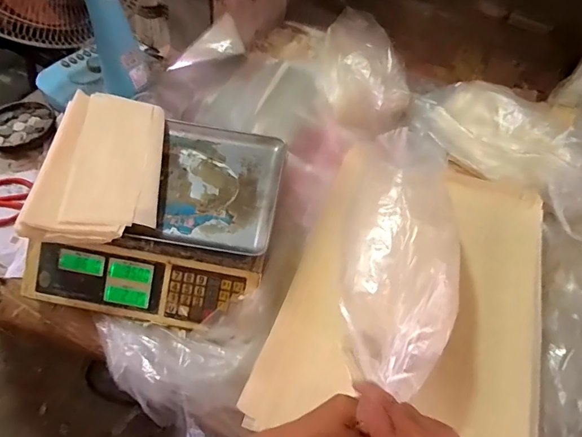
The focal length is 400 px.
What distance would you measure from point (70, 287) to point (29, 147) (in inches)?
14.52

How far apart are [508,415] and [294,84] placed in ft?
2.425

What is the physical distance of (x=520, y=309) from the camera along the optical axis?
560 millimetres

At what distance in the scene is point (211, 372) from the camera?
0.539m

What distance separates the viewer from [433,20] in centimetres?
122.9

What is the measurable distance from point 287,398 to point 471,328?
0.271 metres

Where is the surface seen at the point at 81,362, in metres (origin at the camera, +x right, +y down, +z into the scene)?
(-0.506, 0.347, 0.976)

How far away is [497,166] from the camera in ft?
2.483

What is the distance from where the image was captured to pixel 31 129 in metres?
0.798

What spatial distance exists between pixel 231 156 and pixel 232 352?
1.000 ft

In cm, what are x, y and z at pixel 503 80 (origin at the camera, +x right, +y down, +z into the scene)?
(51.8, -33.7, 98.7)

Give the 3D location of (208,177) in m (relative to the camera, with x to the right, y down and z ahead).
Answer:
(-0.129, -0.064, 0.633)

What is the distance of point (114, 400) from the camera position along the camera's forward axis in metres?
0.950

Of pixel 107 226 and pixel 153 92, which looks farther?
pixel 153 92

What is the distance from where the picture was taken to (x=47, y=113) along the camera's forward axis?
2.731 ft

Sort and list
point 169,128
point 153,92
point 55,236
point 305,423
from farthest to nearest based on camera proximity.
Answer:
point 153,92
point 169,128
point 55,236
point 305,423

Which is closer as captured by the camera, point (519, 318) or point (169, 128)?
point (519, 318)

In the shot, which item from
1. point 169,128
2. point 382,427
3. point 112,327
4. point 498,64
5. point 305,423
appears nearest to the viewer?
point 382,427

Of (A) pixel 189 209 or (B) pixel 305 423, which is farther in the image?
(A) pixel 189 209

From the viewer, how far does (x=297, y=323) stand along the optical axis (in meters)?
0.544

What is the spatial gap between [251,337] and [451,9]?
1175 millimetres

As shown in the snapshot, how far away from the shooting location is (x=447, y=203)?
0.530m

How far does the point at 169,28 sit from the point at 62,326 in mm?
696
